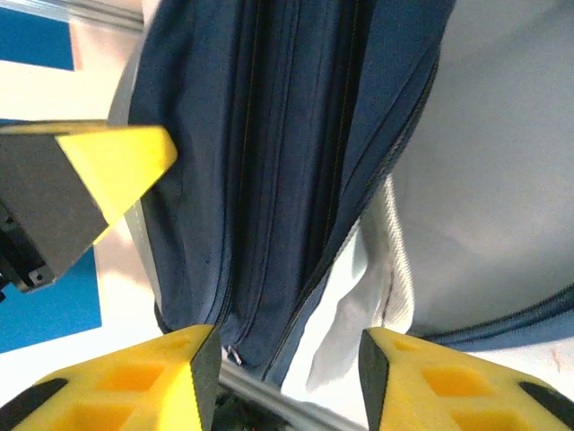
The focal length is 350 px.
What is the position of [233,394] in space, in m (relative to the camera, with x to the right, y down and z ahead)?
(-0.083, 0.286, 0.561)

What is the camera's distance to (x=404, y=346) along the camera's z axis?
0.256 ft

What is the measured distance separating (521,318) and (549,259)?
0.04m

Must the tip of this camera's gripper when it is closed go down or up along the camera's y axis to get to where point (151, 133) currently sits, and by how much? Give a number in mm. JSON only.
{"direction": "up", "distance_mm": 66}

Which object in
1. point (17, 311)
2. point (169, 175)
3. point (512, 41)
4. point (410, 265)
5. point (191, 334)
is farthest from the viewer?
point (17, 311)

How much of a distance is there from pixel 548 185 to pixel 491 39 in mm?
110

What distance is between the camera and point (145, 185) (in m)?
0.14

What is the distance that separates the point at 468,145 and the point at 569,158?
0.206ft

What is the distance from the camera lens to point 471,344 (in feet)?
0.88

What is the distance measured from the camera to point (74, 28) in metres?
0.72

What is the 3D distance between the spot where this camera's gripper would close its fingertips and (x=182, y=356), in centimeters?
3.2

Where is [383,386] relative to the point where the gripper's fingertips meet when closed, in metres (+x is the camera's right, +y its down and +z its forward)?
(0.019, 0.002, -0.020)

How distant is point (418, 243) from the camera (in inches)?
11.91

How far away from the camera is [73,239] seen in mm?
133

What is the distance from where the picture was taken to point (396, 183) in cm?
31.4

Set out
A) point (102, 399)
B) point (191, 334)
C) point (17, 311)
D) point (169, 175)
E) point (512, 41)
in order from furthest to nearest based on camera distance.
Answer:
point (17, 311) → point (512, 41) → point (169, 175) → point (191, 334) → point (102, 399)

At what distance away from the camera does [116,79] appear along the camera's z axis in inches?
30.18

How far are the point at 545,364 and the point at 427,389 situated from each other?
0.24 meters

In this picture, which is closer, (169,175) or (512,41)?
(169,175)

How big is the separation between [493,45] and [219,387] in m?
0.60

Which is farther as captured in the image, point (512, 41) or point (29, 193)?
point (512, 41)

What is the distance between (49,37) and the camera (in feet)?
2.26

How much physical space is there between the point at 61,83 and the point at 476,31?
29.39 inches

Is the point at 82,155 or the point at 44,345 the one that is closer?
the point at 82,155

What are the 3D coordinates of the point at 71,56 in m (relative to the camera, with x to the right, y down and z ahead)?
(-0.437, -0.325, 0.712)

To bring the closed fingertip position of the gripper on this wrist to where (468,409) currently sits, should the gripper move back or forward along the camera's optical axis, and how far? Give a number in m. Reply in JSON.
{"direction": "back", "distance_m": 0.036}

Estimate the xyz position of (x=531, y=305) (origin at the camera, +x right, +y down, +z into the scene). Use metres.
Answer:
(0.170, 0.062, 0.241)
